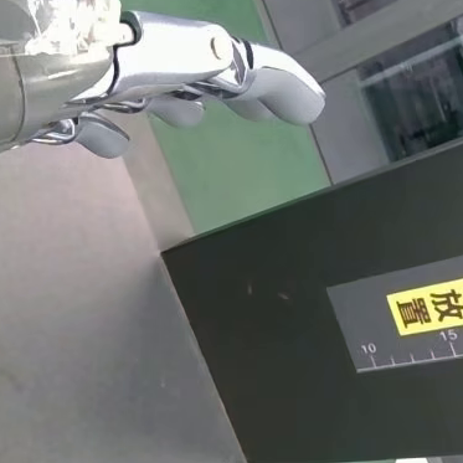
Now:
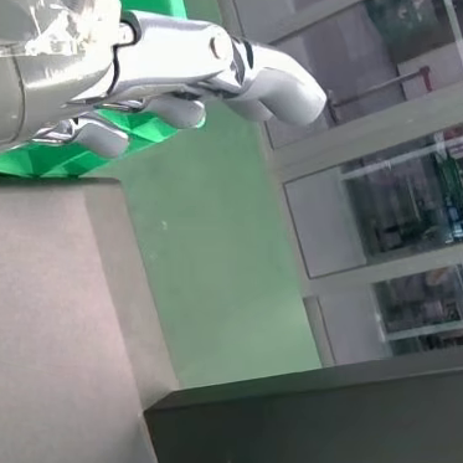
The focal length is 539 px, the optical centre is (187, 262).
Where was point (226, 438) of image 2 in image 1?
[244, 262]
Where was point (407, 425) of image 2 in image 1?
[425, 209]
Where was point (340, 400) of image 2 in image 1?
[354, 197]
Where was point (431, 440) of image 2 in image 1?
[450, 219]
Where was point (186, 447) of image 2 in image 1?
[206, 279]
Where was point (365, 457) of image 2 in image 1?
[384, 252]
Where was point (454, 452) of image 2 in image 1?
out of view
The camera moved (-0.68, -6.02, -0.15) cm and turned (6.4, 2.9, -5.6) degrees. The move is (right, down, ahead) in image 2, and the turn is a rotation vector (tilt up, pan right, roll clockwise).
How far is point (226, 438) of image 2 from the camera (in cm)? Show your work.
In image 1: (244, 262)
Lens distortion: small
Without the rotation = (244, 262) rotated by (-6.4, -2.9, 5.6) degrees = (214, 327)
Disparity in y = 327 − 438 = -111 px
Pixels from centre = 327 − 262 = 65 px
Depth = (focal length × move down − pixels from centre × move ahead) ÷ disparity = (539 × (-6.02) − 65 × (-0.15)) ÷ (-111) = (-3244.78 − (-9.75)) ÷ (-111) = -3235.03 ÷ (-111) = 29.1 cm
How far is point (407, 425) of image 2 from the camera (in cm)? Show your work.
In image 1: (425, 209)
Lens distortion: small
Without the rotation = (425, 209) rotated by (-6.4, -2.9, 5.6) degrees = (394, 291)
Disparity in y = 291 − 425 = -134 px
Pixels from centre = 291 − 262 = 29 px
Depth = (focal length × move down − pixels from centre × move ahead) ÷ disparity = (539 × (-6.02) − 29 × (-0.15)) ÷ (-134) = (-3244.78 − (-4.35)) ÷ (-134) = -3240.43 ÷ (-134) = 24.2 cm
